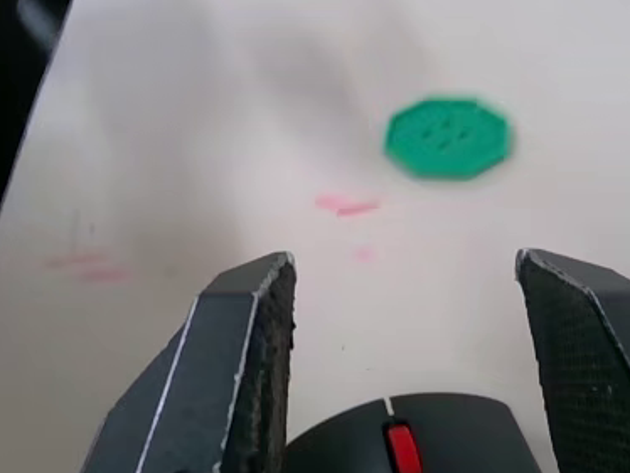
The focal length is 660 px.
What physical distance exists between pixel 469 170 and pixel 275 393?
15.5cm

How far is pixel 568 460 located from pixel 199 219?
161mm

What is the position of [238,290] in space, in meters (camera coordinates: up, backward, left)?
(-0.006, -0.075, 0.009)

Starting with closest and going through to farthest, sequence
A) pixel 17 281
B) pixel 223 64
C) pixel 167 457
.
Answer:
1. pixel 167 457
2. pixel 17 281
3. pixel 223 64

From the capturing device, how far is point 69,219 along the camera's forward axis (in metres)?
0.232

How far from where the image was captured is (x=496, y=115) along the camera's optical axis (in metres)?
0.232

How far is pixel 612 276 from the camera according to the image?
7.8 cm

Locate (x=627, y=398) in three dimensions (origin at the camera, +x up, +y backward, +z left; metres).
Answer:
(-0.016, -0.064, -0.031)

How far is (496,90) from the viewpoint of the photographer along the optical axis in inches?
9.59

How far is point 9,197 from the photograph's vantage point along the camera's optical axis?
0.245 m

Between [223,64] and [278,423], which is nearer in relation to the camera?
[278,423]

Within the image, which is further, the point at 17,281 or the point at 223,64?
the point at 223,64

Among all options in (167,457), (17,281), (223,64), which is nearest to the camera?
(167,457)

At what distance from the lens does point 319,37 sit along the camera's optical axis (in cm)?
29.1

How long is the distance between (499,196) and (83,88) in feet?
0.611

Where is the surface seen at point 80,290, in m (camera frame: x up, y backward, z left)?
(-0.017, -0.208, 0.073)

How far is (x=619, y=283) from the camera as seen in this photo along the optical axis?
7.5 centimetres

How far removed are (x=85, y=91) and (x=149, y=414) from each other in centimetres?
25.3

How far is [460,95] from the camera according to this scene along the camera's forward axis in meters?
0.245

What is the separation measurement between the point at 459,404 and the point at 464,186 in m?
0.088

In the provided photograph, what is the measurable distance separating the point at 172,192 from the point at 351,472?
132 millimetres

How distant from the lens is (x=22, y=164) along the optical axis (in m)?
0.258
